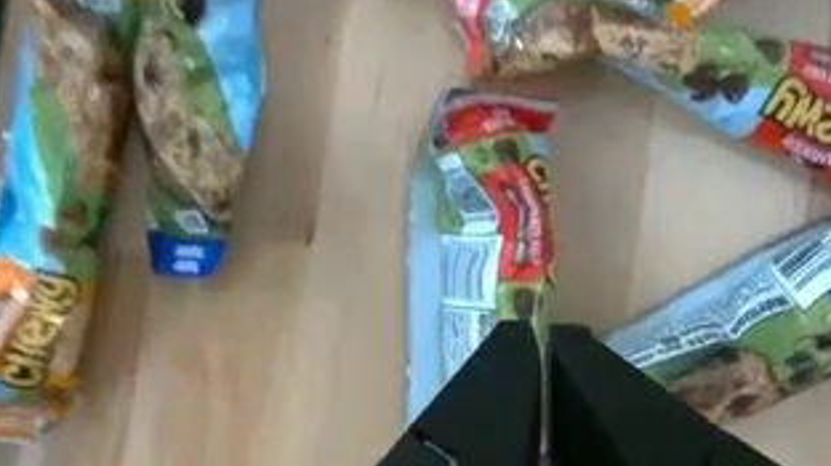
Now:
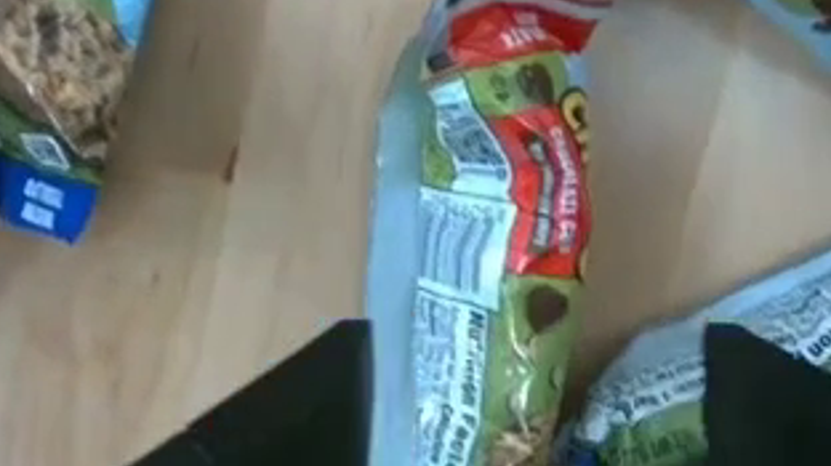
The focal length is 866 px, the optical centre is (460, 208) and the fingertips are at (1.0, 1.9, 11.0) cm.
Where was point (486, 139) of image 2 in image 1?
[478, 193]
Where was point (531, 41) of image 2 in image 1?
[503, 125]
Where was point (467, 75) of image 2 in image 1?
[460, 149]
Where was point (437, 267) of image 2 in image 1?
[455, 288]
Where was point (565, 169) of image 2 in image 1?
[531, 205]
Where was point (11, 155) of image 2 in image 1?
[166, 232]
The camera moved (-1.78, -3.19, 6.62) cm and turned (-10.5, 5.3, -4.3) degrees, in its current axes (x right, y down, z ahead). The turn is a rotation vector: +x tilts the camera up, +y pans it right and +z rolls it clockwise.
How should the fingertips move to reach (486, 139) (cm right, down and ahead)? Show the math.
Same point in image 1: (478, 193)
Lens distortion: small
With the camera's turn undone = (478, 193) rotated by (10.5, -5.3, 4.3) degrees = (404, 30)
Disparity in y = 30 - 139 = -109 px
Pixels from centre = 30 - 208 = -178 px
Depth = (focal length · move down - pixels from centre · move ahead) / disparity = (866 · (-3.19) - (-178) · 6.62) / (-109) = (-2762.54 - (-1178.36)) / (-109) = -1584.18 / (-109) = 14.5 cm
Right of the camera = (x - centre x) · depth / focal length = (486 - 460) · 14.5 / 866 = 0.4 cm
Down from the camera = (y - centre y) · depth / focal length = (139 - 208) · 14.5 / 866 = -1.2 cm
Offset = (right, down, depth) - fingertips = (0.4, -1.2, 14.5) - (1.0, 1.9, 11.0) = (-0.6, -3.1, 3.5) cm
Would closing now pinch that exact spot? no
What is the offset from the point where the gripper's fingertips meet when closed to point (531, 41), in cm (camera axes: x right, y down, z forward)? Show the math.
Same point in image 1: (503, 125)
Lens distortion: small
With the camera's turn undone = (503, 125) rotated by (10.5, -5.3, 4.3) degrees = (435, -39)
Disparity in x = 435 - 531 = -96 px
Pixels from centre = 435 - 460 = -25 px
Depth = (focal length · move right - pixels from centre · move ahead) / disparity = (866 · (-1.78) - (-25) · 6.62) / (-96) = (-1541.48 - (-165.5)) / (-96) = -1375.98 / (-96) = 14.3 cm
Right of the camera = (x - centre x) · depth / focal length = (531 - 460) · 14.3 / 866 = 1.2 cm
Down from the camera = (y - centre y) · depth / focal length = (41 - 208) · 14.3 / 866 = -2.8 cm
Offset = (right, down, depth) - fingertips = (1.2, -2.8, 14.3) - (1.0, 1.9, 11.0) = (0.2, -4.7, 3.3) cm
Would closing now pinch that exact spot? no
